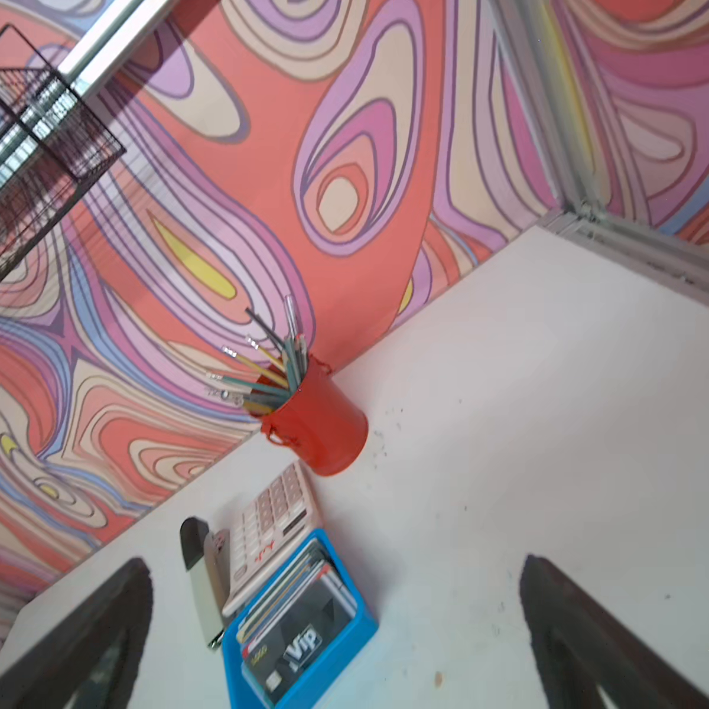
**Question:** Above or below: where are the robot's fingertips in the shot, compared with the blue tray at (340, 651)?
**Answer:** In the shot, the robot's fingertips are above the blue tray at (340, 651).

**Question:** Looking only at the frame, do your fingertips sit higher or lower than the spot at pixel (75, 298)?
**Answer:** In the frame, the fingertips appear lower than the spot at pixel (75, 298).

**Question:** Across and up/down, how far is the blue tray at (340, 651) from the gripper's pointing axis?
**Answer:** Move 0.9 cm to the right and 24.2 cm down.

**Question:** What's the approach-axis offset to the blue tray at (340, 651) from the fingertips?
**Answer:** 11.5 cm more.

